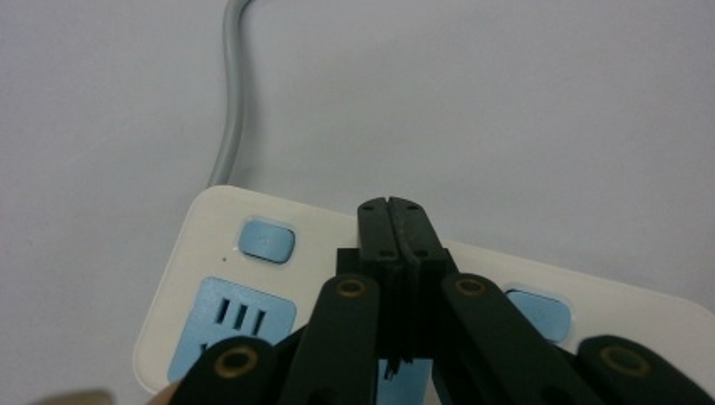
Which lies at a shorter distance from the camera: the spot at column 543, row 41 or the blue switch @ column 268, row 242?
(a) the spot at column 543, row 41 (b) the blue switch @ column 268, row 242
(b) the blue switch @ column 268, row 242
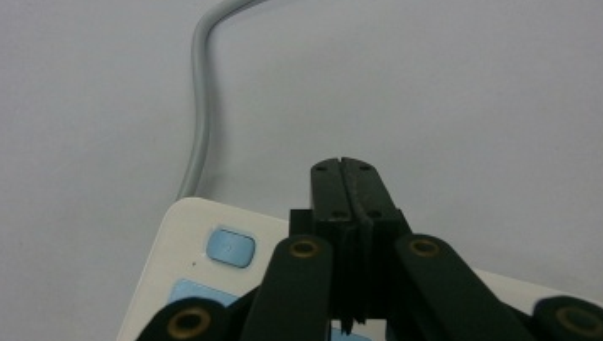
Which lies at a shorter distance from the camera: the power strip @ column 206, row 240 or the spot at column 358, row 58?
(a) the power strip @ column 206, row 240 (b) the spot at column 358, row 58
(a) the power strip @ column 206, row 240
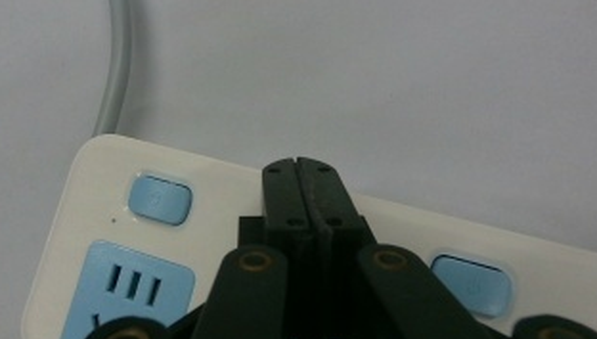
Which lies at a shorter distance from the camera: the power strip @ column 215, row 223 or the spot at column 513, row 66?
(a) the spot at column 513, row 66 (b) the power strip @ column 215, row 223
(b) the power strip @ column 215, row 223
